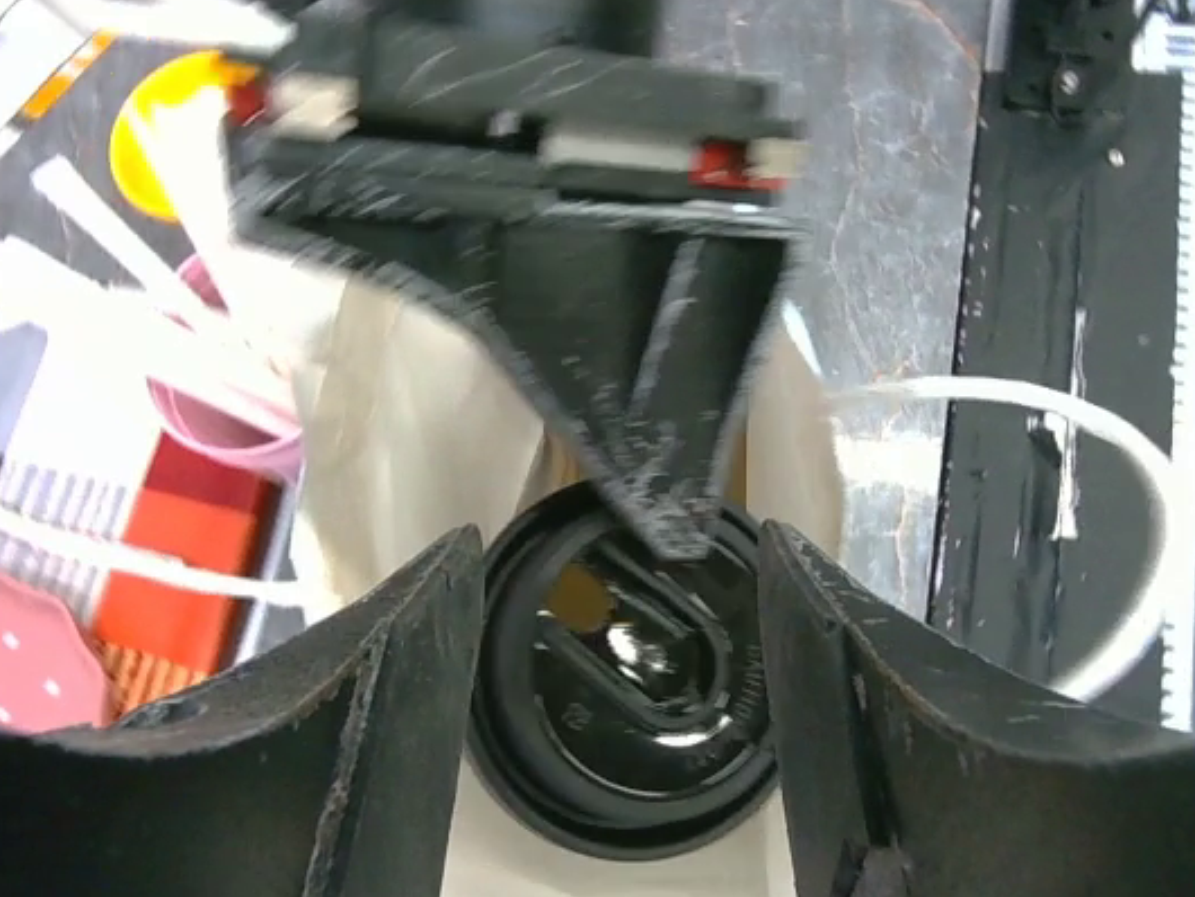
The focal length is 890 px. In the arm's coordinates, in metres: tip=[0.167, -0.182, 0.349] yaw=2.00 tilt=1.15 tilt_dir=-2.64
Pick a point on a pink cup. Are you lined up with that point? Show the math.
Pink cup: at (206, 431)
Where the gripper would land, going straight down: (658, 577)
Offset right in the image ≈ -0.227 m
Offset up in the image ≈ 0.085 m
Image right, in the arm's axes = (cos(yaw), sin(yaw)) = (cos(2.00), sin(2.00)) = (-0.416, 0.909)
Image up, in the arm's axes = (-sin(yaw), cos(yaw)) = (-0.909, -0.416)
Move = offset right × image right + offset up × image up = -0.227 × (-0.416, 0.909) + 0.085 × (-0.909, -0.416) = (0.017, -0.242) m
Target = tip + move = (0.167, -0.182) + (0.017, -0.242) = (0.184, -0.424) m
Length of the move = √(0.017² + (-0.242)²) = 0.243 m
Lined up (within 0.02 m)? 0.243 ≥ 0.02, so no
